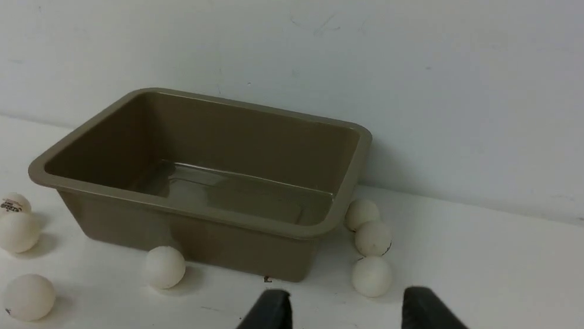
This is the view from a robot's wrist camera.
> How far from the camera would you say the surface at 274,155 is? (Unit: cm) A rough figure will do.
68
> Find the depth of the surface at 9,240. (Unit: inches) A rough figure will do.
22
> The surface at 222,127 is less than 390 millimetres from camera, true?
no
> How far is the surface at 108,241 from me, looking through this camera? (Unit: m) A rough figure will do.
0.58
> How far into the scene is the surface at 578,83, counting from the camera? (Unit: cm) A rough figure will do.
56
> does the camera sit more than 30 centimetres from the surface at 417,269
yes
